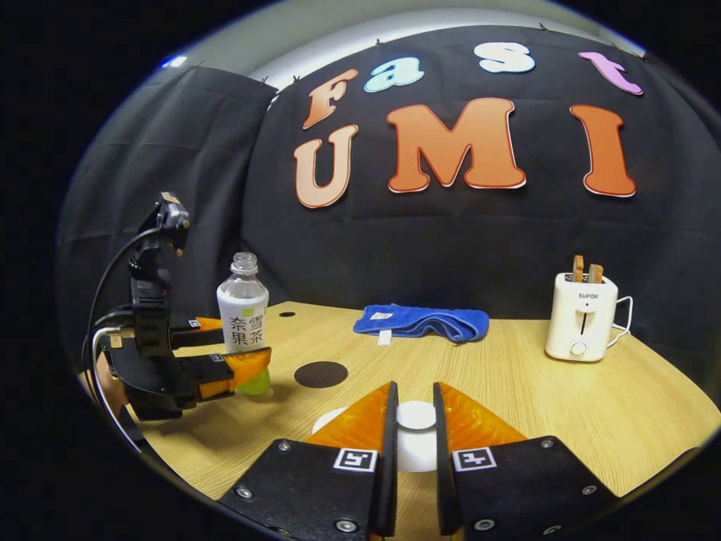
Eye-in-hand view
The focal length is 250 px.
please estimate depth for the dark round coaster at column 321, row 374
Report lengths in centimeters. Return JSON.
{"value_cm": 37.3}
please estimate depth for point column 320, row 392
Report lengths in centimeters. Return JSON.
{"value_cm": 31.7}
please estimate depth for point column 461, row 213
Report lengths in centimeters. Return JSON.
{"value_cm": 50.2}
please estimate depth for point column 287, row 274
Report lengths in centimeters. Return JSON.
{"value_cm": 86.6}
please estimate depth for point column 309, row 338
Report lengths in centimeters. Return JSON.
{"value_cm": 54.2}
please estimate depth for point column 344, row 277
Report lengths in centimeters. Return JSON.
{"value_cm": 72.7}
